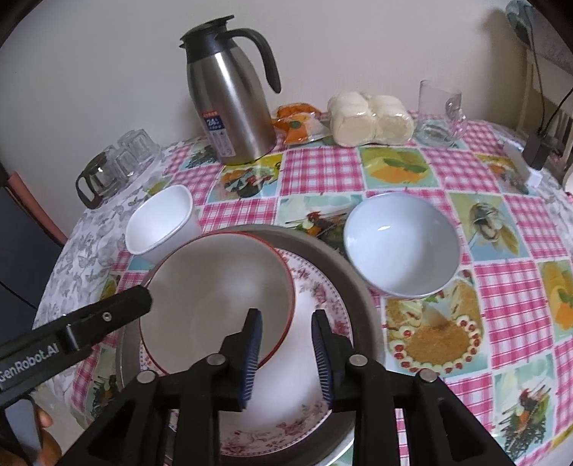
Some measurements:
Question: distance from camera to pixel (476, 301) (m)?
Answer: 0.182

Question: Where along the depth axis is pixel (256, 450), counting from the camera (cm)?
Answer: 10.6

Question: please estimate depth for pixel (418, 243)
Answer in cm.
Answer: 22.3

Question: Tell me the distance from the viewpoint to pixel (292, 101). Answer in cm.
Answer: 50.8

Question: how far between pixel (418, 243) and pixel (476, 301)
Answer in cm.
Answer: 9.7

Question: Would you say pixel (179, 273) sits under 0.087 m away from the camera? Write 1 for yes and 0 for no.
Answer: 0

